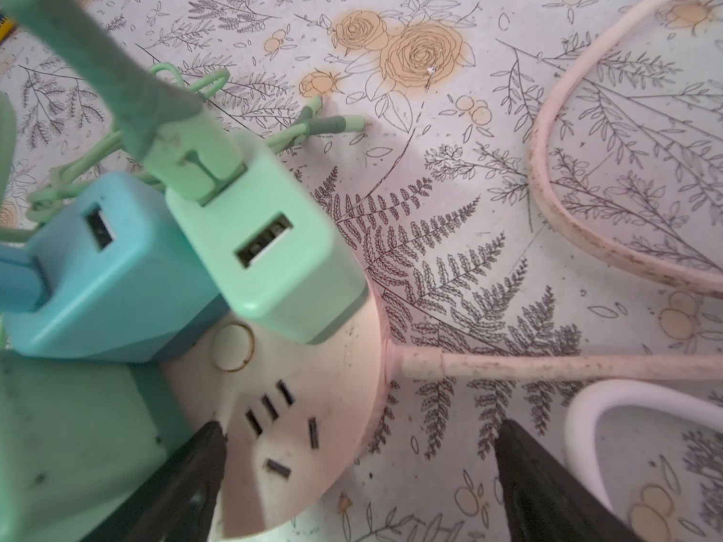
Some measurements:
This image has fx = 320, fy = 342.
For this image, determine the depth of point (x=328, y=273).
The depth of point (x=328, y=273) is 70 mm.
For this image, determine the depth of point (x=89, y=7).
The depth of point (x=89, y=7) is 235 mm.
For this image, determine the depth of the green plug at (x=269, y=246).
The depth of the green plug at (x=269, y=246) is 66 mm.
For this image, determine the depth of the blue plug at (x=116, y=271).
The depth of the blue plug at (x=116, y=271) is 70 mm.
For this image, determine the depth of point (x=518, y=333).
The depth of point (x=518, y=333) is 121 mm.
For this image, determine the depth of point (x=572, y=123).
The depth of point (x=572, y=123) is 138 mm.
